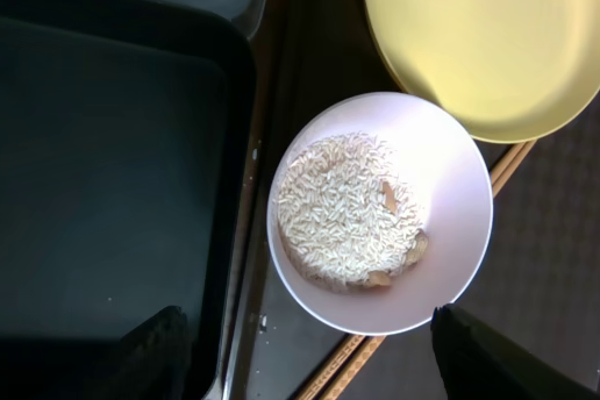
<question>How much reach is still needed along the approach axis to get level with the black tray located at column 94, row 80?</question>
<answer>That'd be 12.6 centimetres.</answer>
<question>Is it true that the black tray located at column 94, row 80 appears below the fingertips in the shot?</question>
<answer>No.</answer>
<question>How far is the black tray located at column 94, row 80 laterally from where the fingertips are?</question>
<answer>Probably 10.9 centimetres left.</answer>
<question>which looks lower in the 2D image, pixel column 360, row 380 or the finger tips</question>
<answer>Pixel column 360, row 380 is lower in the 2D image.</answer>
